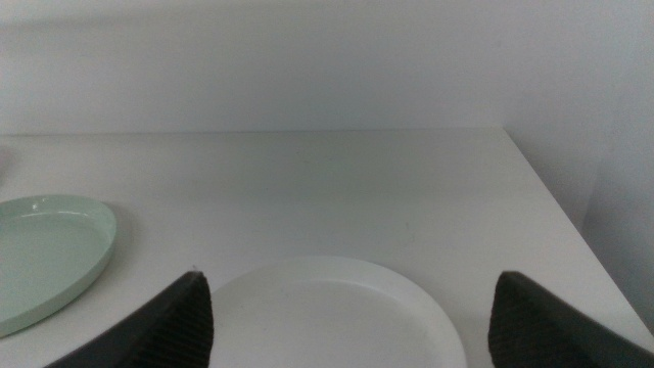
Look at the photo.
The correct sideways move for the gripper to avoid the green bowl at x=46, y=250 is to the right.
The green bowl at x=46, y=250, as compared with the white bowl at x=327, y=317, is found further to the left in the image.
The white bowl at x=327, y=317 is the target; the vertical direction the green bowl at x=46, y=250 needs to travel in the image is down.
